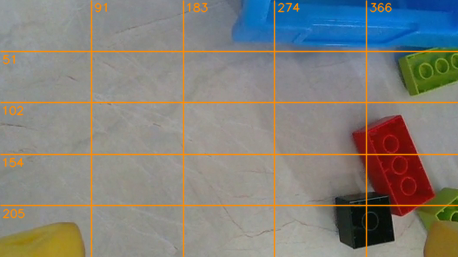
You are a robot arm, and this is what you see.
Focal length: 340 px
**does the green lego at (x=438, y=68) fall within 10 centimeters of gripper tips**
No

